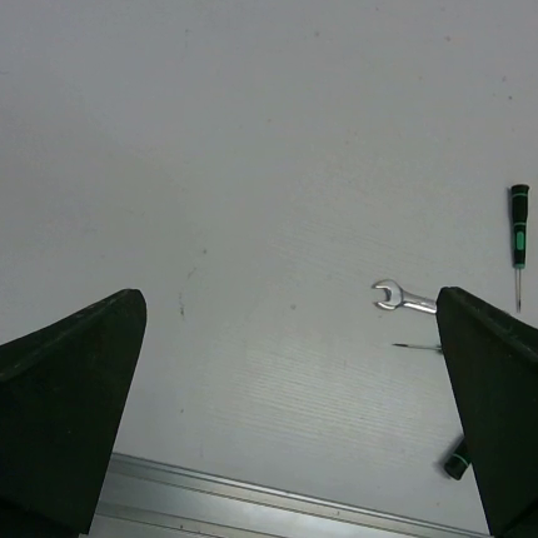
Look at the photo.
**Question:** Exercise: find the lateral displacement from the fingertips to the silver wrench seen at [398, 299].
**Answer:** 9.1 cm to the right

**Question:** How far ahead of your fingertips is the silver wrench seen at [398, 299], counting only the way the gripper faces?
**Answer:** approximately 17.1 cm

